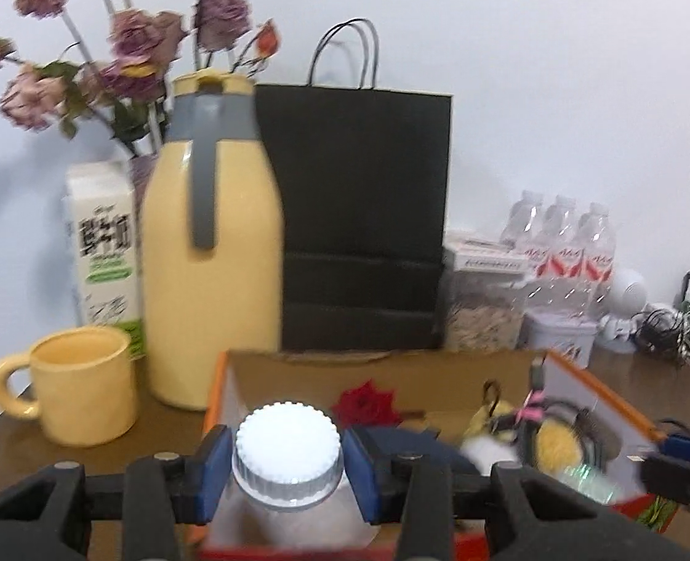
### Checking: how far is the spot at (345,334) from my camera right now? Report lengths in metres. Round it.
0.56 metres

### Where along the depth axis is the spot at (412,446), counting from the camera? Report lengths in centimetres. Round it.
27 centimetres

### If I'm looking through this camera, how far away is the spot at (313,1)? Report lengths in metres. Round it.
0.57 metres

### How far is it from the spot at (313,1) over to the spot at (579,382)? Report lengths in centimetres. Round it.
58 centimetres

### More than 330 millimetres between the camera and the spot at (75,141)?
yep

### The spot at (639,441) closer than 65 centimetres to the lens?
yep

